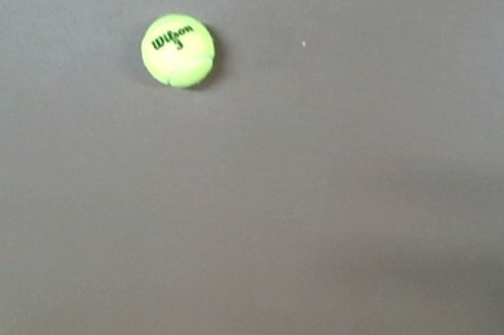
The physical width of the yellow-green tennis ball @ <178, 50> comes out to 2.7 inches.
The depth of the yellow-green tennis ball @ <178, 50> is 20.4 inches.
